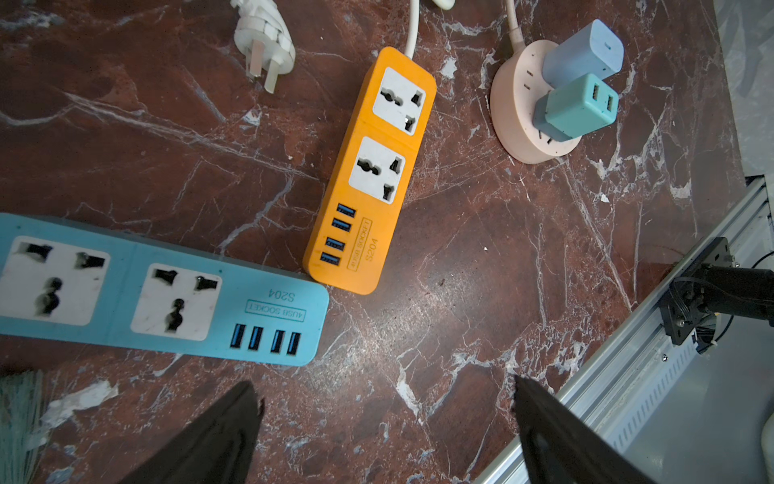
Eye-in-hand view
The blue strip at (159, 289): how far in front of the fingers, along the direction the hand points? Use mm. About 52 millimeters.
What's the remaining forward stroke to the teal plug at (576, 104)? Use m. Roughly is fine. About 0.17 meters.
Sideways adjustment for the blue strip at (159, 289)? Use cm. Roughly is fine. 12 centimeters left.
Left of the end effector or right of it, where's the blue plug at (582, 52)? Right.
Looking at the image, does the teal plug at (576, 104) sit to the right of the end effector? Yes.
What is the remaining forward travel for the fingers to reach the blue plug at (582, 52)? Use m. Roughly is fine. About 0.20 meters.
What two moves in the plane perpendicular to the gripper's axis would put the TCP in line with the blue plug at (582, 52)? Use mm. 159 millimeters right / 117 millimeters up.
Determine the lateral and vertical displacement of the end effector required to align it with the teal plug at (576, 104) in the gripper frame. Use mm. 147 millimeters right / 82 millimeters up.
